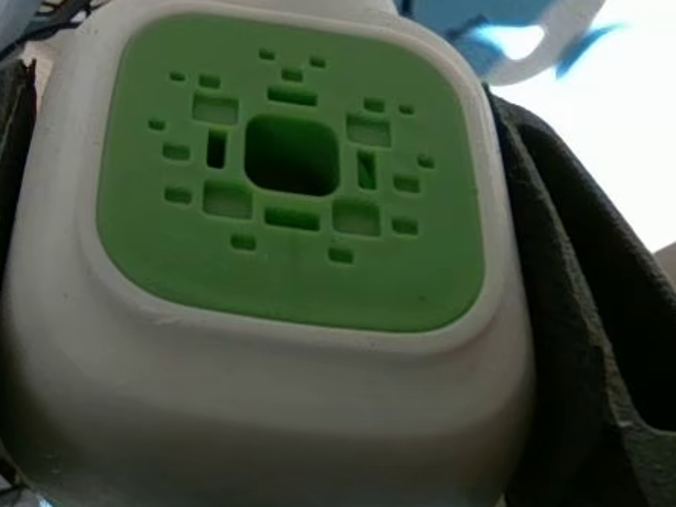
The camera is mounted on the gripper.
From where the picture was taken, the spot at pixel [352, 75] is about 9.5 cm away.
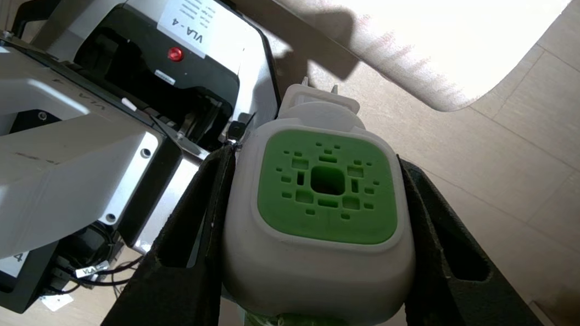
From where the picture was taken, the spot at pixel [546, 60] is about 95.7 cm away.
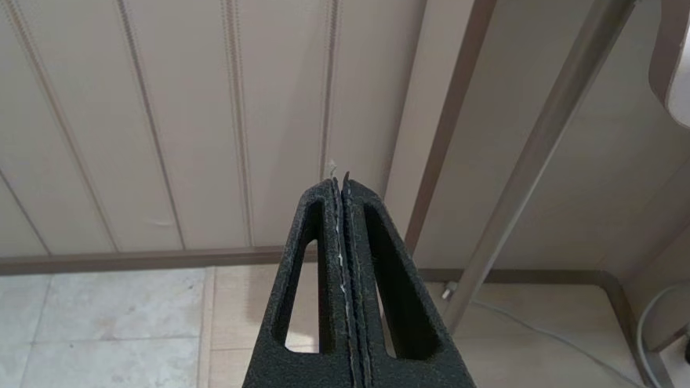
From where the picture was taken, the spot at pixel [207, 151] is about 77.1 cm away.
